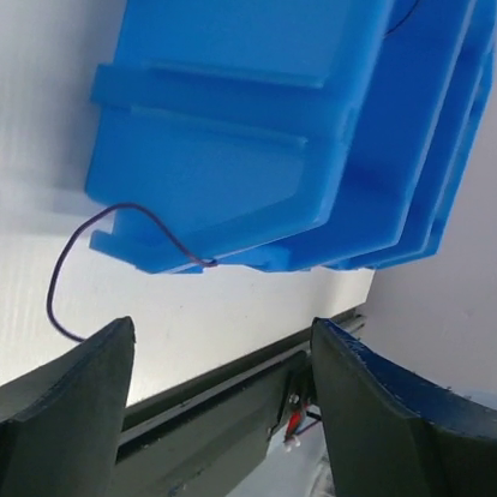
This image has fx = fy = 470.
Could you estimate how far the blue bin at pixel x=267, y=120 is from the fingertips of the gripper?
6.8 centimetres
